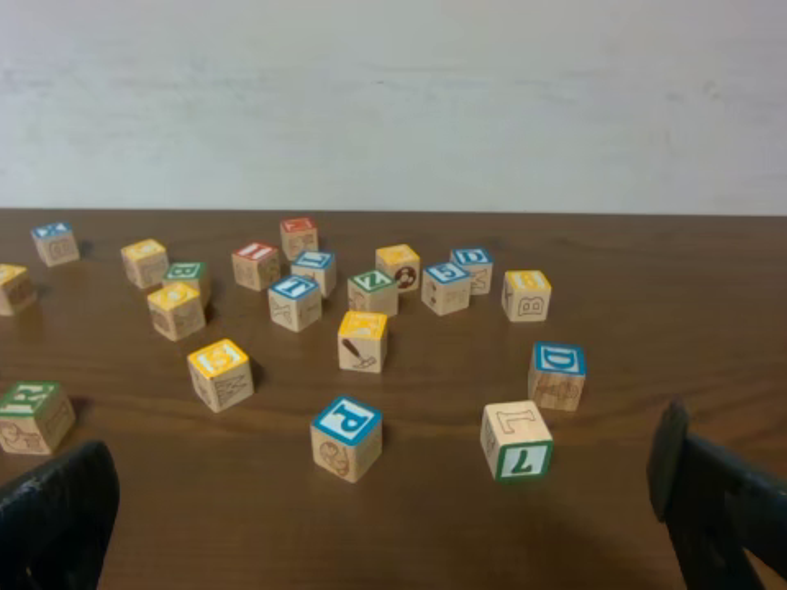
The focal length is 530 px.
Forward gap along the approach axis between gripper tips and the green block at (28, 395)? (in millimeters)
186
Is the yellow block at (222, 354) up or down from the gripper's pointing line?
down
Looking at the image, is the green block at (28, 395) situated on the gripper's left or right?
left
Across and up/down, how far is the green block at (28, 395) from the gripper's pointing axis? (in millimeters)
209 to the left and 114 down
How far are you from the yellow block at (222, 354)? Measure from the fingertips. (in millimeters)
270
